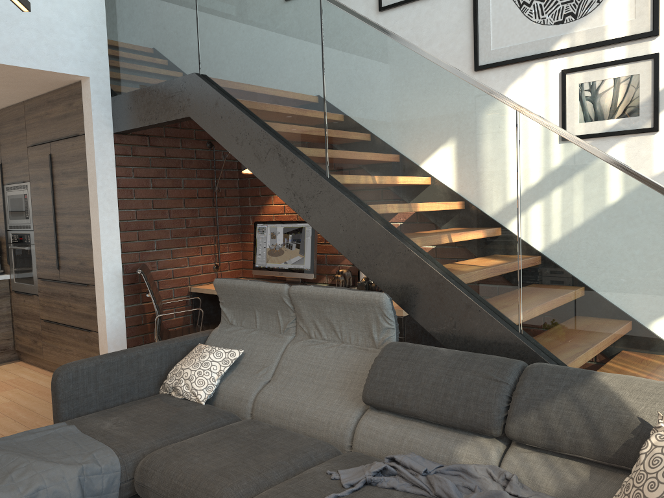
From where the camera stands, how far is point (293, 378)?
288 cm

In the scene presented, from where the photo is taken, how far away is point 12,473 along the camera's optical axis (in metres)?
2.13

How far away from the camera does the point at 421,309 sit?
2.69 metres

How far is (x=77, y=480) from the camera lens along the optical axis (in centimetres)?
217

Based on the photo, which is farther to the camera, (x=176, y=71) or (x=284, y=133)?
(x=176, y=71)

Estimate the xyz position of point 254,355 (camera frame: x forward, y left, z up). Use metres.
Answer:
(3.14, 0.42, -0.58)

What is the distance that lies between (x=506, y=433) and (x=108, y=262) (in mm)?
3310

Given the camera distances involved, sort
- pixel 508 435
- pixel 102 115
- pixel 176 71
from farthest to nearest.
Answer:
pixel 102 115
pixel 176 71
pixel 508 435

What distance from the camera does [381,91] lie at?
2796 millimetres

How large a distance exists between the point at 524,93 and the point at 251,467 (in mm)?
2663

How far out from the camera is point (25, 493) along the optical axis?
80.8 inches

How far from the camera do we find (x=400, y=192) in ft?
9.10

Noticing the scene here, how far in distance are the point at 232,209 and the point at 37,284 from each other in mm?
1838

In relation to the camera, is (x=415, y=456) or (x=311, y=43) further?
(x=311, y=43)

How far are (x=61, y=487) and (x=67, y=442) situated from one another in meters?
0.34

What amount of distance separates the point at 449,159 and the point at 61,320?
3.74 metres

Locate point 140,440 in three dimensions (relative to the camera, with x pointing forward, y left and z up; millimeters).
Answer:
(2495, 831, -831)

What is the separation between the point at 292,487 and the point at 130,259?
296 cm

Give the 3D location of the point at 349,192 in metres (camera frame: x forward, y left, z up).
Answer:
(2.98, -0.09, 0.29)

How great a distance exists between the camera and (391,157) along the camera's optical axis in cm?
279

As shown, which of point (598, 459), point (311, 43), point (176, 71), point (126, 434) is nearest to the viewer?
point (598, 459)

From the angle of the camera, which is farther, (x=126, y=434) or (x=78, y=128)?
(x=78, y=128)

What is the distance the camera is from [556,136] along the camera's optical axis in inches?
89.5
